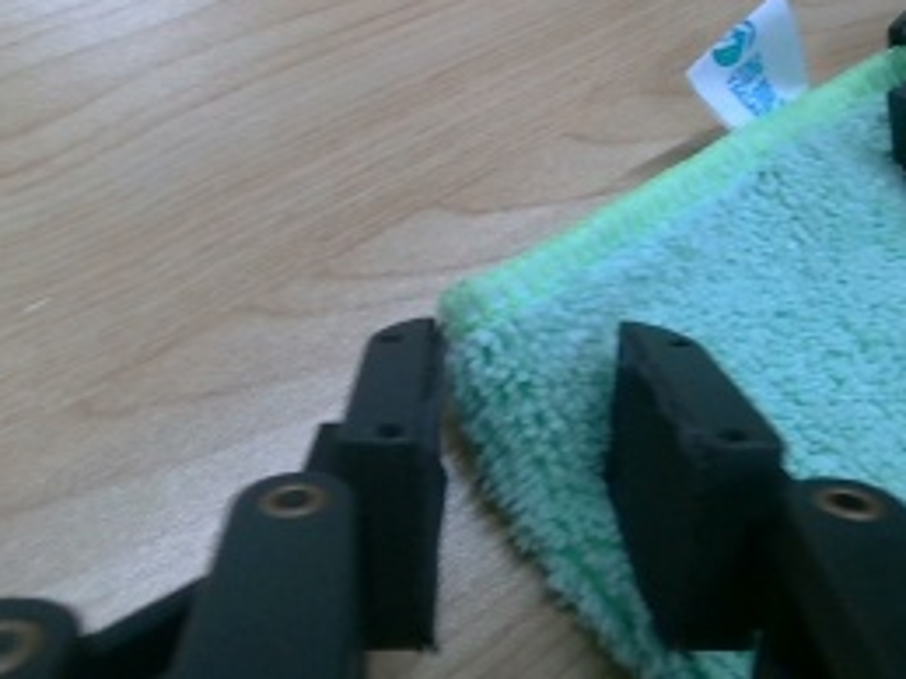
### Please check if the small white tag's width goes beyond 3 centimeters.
No

